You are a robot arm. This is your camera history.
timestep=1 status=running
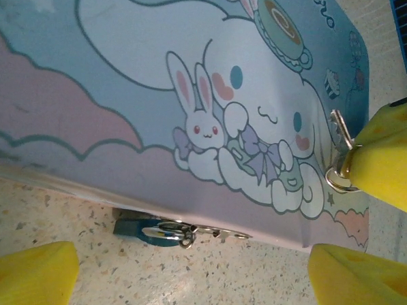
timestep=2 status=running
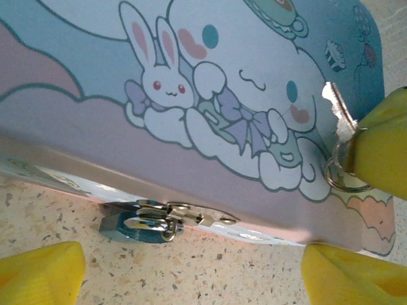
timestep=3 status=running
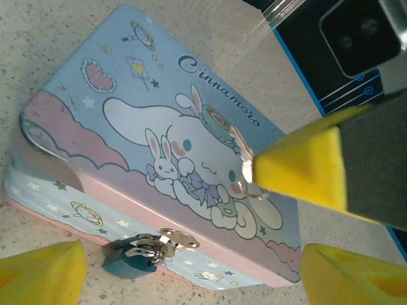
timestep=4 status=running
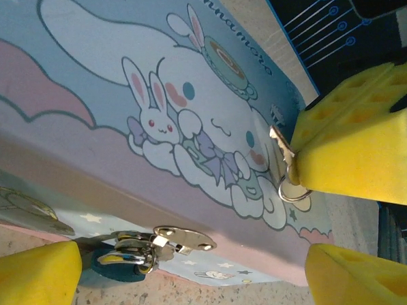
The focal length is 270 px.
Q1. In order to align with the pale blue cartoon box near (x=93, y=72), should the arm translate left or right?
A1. The pale blue cartoon box near (x=93, y=72) is positioned to the gripper's left.

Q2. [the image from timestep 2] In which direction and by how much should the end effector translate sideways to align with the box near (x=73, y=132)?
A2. Laterally, the box near (x=73, y=132) lies away from the gripper tips by 22 mm to the left.

